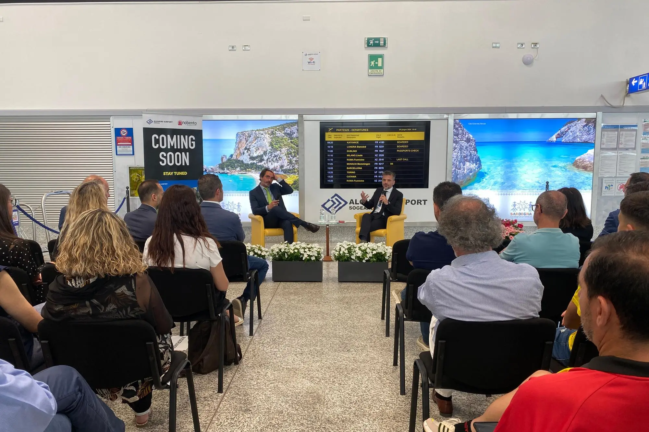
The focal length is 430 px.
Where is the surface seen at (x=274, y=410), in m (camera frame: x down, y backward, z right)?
(1.26, -2.77, -0.33)

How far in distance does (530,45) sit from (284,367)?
7.43m

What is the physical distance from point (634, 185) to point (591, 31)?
5449 millimetres

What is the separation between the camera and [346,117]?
8062mm

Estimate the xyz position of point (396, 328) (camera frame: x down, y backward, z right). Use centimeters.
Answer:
(88, -333, 56)

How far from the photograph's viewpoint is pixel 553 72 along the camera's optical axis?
7887 millimetres

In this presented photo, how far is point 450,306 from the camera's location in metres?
2.05

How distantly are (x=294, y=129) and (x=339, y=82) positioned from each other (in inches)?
47.7

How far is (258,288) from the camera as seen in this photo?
14.5 feet

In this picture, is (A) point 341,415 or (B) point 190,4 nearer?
(A) point 341,415

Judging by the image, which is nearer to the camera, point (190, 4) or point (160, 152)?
point (160, 152)

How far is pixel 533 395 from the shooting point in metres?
1.06

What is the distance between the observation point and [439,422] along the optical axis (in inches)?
81.5

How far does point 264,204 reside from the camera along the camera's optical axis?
24.0ft

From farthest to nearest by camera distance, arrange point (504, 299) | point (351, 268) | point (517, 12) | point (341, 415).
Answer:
point (517, 12)
point (351, 268)
point (341, 415)
point (504, 299)

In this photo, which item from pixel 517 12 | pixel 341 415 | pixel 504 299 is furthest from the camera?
pixel 517 12

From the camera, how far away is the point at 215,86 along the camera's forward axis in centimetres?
807

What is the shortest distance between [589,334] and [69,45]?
9.47 meters

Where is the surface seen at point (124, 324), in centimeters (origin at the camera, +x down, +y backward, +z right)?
(50, -195, -91)

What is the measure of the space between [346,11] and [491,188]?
4.33 meters

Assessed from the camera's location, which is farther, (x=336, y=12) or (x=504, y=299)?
(x=336, y=12)

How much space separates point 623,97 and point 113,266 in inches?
359

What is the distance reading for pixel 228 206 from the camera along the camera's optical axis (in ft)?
27.6
